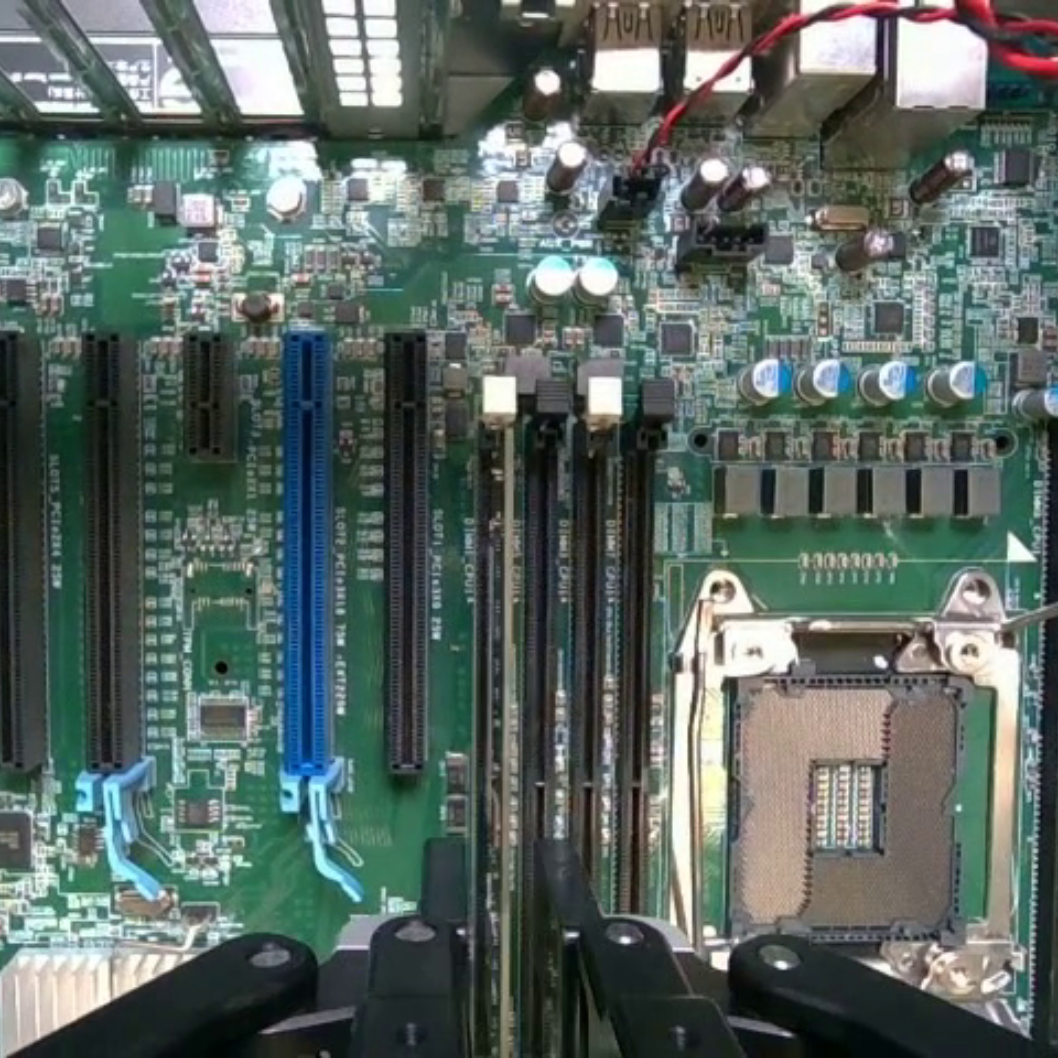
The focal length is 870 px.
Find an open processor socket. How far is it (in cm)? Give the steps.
Position in the image: (869, 805)
Endpoints: (673, 784), (1017, 784)
Apparent size = 1017 - 673 = 344 px
Actual size ≈ 7.8 cm
Depth = focal length * actual size / apparent size = 870 * 7.8 / 344 = 19.7 cm
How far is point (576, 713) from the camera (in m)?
0.187
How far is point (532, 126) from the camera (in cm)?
18.5
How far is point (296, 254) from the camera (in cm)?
18.5
